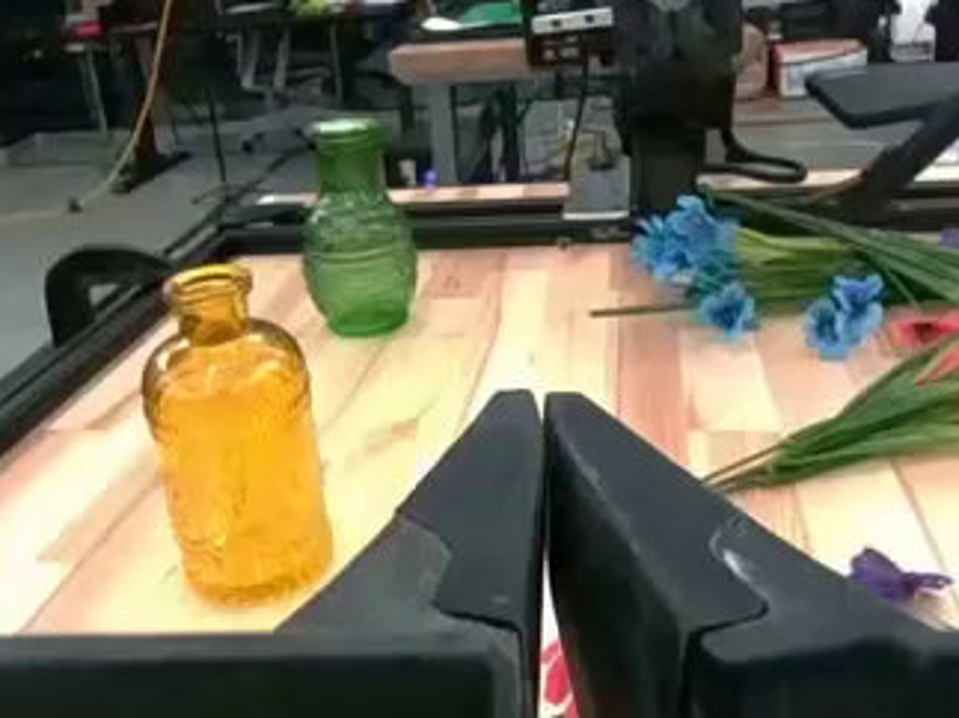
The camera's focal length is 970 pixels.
<question>Which side of the frame, left or right, is free of the yellow vase at pixel (224,378)?</question>
<answer>Right.</answer>
<question>If the yellow vase at pixel (224,378) were put where the green vase at pixel (363,268) is and the green vase at pixel (363,268) where the yellow vase at pixel (224,378) is, would the green vase at pixel (363,268) be moving away from the camera?</question>
<answer>No.</answer>
<question>If the yellow vase at pixel (224,378) gets towed away from the middle of the image, which side goes first, left or right?</question>
<answer>Left.</answer>
